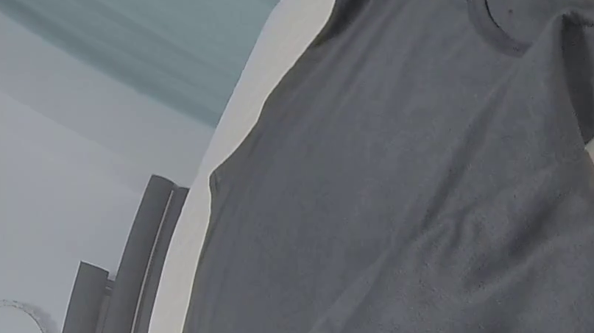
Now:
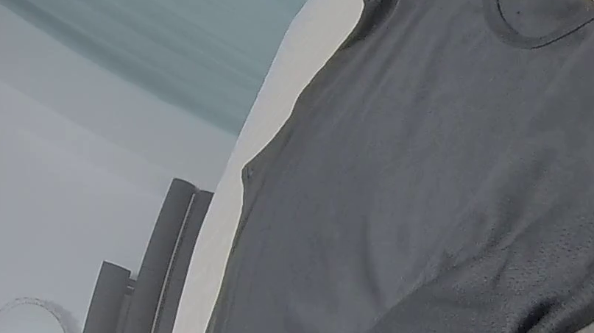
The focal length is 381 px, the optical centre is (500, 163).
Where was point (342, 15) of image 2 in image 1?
[317, 7]
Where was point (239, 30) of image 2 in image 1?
[218, 22]
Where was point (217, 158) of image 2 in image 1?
[195, 158]
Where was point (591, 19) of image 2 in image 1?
out of view
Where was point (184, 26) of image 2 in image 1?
[161, 17]
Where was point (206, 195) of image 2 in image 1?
[182, 193]
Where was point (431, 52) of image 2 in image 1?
[406, 56]
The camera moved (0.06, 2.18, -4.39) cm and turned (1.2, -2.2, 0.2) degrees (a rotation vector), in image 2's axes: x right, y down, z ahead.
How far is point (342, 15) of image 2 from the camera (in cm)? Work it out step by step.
Same point in image 1: (317, 7)
Lens distortion: too large to triangulate
Depth by eye ≈ 66.2 cm
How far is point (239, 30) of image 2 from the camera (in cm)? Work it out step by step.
Same point in image 1: (218, 22)
Lens distortion: too large to triangulate
Depth by eye ≈ 174.6 cm
